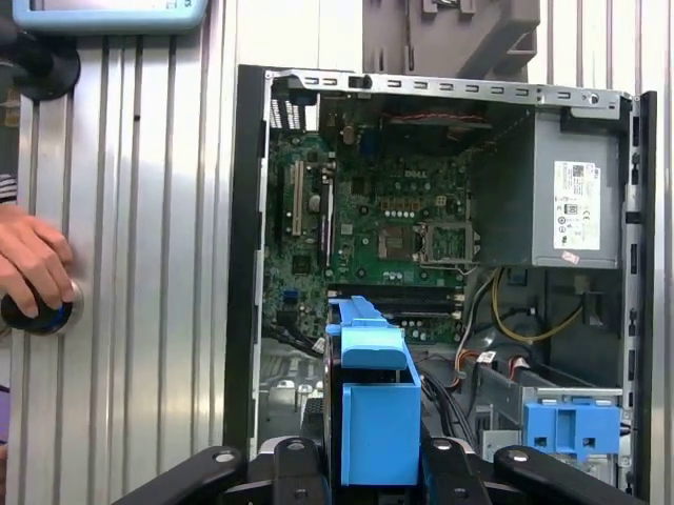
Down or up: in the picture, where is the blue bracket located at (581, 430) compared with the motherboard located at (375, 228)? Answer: down
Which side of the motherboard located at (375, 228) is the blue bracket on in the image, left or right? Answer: right
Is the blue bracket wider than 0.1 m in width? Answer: no
